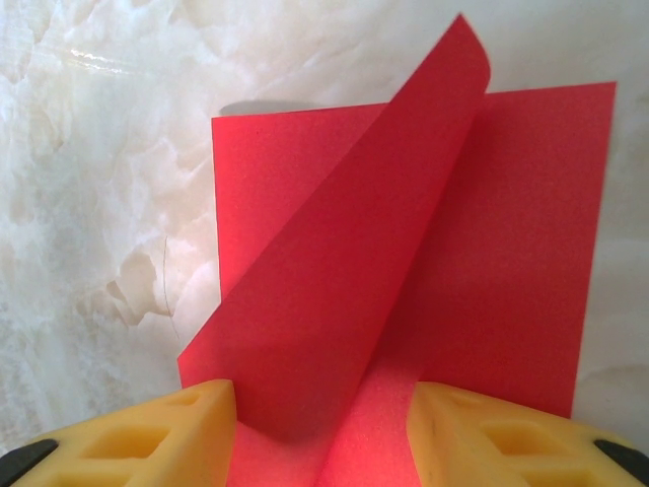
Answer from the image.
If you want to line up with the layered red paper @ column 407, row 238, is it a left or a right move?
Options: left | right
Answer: right
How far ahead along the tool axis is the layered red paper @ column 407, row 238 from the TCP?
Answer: 0.6 cm
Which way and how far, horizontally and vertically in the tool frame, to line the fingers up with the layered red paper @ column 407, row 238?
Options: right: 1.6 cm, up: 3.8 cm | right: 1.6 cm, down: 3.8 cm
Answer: right: 1.6 cm, up: 3.8 cm
